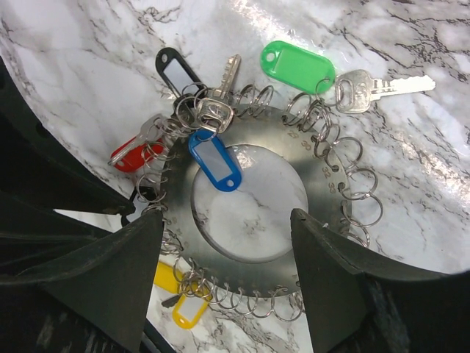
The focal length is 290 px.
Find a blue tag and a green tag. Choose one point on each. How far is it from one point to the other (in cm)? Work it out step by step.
Blue tag: at (209, 154), depth ≈ 20.3 cm
Green tag: at (286, 62), depth ≈ 18.2 cm
Offset across the image ≈ 7.6 cm
Depth offset = 20.3 - 18.2 = 2.1 cm
Total distance = √(offset across the image² + depth offset²) = √(7.6² + 2.1²) = 7.9 cm
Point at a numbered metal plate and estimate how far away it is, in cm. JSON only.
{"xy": [265, 132], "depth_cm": 19.5}
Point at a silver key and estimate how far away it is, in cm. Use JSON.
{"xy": [368, 90], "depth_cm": 17.1}
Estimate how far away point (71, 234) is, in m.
0.150
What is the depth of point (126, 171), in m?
0.235
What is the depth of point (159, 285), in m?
0.245
